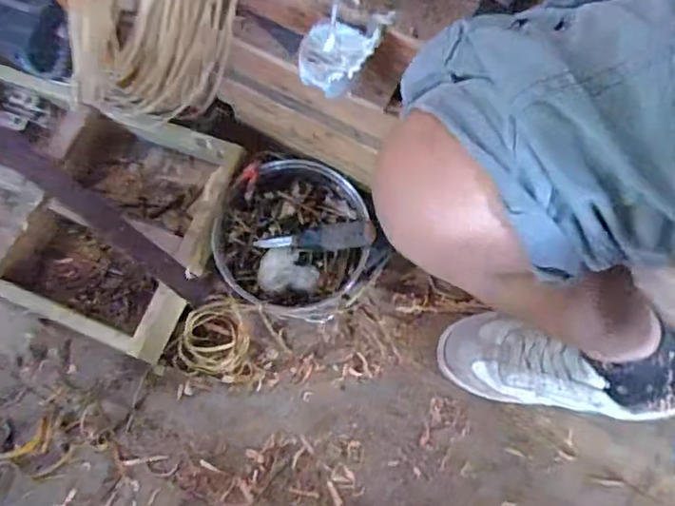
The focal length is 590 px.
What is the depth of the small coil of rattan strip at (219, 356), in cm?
66.6
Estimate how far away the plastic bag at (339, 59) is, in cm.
46.3
